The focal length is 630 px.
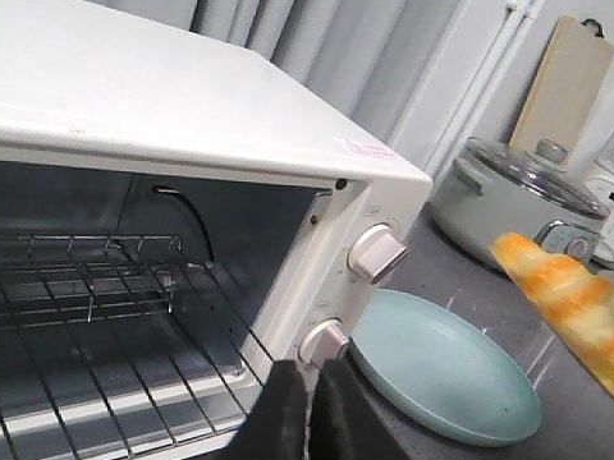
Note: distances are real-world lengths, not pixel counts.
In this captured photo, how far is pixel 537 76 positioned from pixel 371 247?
0.906m

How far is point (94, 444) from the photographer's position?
1.088 feet

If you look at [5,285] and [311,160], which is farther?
[5,285]

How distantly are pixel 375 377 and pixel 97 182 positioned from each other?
0.868ft

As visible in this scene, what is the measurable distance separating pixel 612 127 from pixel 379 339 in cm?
109.7

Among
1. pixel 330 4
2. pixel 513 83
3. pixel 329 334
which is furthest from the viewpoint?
pixel 513 83

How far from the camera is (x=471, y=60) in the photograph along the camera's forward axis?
3.367ft

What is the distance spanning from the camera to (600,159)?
1.377 m

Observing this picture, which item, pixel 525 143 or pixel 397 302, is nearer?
pixel 397 302

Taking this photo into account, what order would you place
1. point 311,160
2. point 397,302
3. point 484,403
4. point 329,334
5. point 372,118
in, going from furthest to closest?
point 372,118
point 397,302
point 484,403
point 329,334
point 311,160

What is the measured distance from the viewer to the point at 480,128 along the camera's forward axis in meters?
1.147

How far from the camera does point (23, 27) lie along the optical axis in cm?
32.4

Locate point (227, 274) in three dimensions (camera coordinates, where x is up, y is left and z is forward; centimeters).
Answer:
(-3.1, 5.7, 45.0)

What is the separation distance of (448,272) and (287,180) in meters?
0.506

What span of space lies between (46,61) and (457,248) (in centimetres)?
68.6

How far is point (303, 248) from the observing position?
0.381m

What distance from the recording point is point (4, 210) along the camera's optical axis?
1.446 feet

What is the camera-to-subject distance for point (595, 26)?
1.186 m

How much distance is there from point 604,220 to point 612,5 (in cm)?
55.1

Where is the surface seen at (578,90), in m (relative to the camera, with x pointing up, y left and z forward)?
(0.271, -0.527, 1.225)

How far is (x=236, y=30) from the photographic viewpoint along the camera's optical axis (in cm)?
66.6

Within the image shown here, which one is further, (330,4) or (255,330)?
(330,4)

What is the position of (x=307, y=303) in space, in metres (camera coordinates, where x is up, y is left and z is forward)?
(-0.045, 0.000, 0.389)
